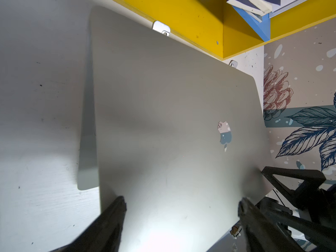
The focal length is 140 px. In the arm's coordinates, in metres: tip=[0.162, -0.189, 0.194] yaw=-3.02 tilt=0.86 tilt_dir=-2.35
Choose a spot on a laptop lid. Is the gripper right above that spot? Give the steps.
Laptop lid: at (169, 131)
Where the gripper would land: (157, 188)
Offset right in the picture ~ 0.018 m
Offset up in the picture ~ 0.044 m
Picture right, in the arm's axes = (cos(yaw), sin(yaw)) = (cos(-3.02), sin(-3.02)) = (-0.993, -0.121)
Picture up, in the arm's axes = (-sin(yaw), cos(yaw)) = (0.121, -0.993)
Move = offset right * picture right + offset up * picture up = 0.018 * (-0.993, -0.121) + 0.044 * (0.121, -0.993) = (-0.013, -0.046) m
New position = tip + move = (0.162, -0.189) + (-0.013, -0.046) = (0.149, -0.235) m
Distance to move = sqrt((-0.013)**2 + (-0.046)**2) = 0.048 m
Lined up (within 0.02 m)? 0.048 >= 0.02, so no
